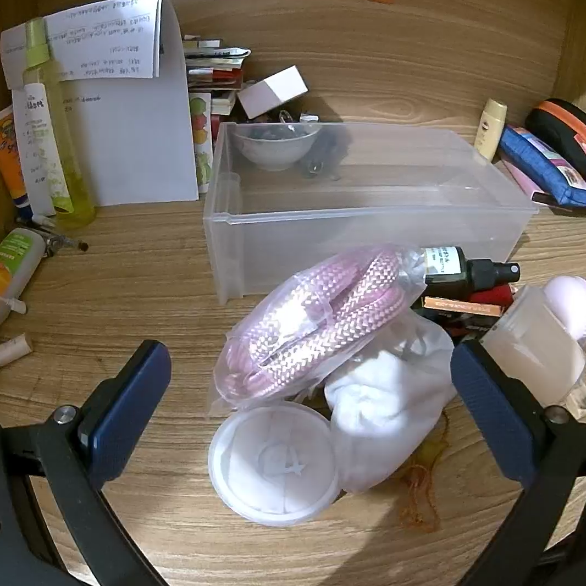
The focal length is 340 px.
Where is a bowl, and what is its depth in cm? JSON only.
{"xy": [272, 155], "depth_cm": 34.6}
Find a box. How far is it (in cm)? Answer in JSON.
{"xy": [404, 184], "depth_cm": 38.6}
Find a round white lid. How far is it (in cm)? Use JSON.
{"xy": [272, 470], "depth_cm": 12.6}
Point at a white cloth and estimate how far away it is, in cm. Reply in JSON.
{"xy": [388, 396], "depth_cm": 13.8}
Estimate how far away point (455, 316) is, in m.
0.19
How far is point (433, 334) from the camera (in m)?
0.18
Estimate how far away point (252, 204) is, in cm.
33.7
